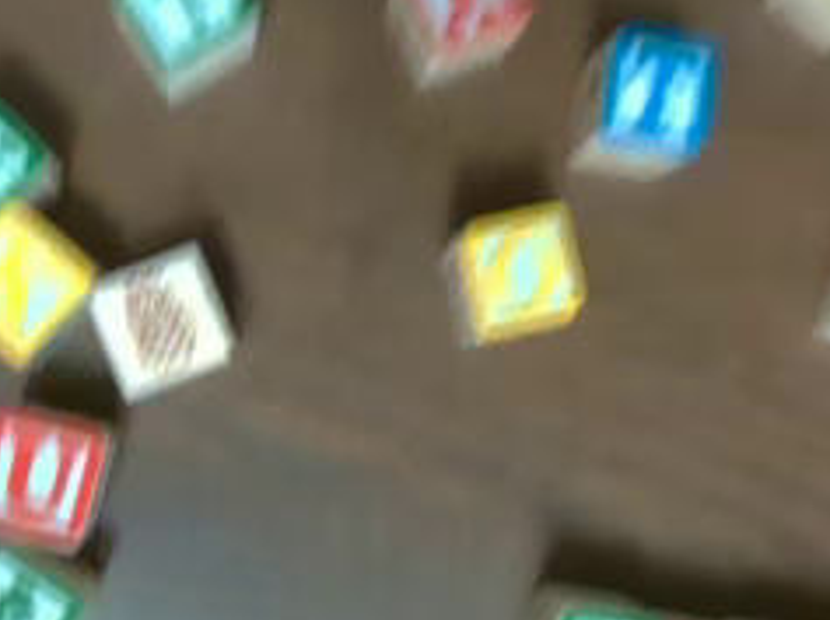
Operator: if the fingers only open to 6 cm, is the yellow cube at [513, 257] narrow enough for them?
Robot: yes
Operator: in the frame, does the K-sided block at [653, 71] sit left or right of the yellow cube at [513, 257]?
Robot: right
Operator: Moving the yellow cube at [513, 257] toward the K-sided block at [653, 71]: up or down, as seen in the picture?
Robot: up
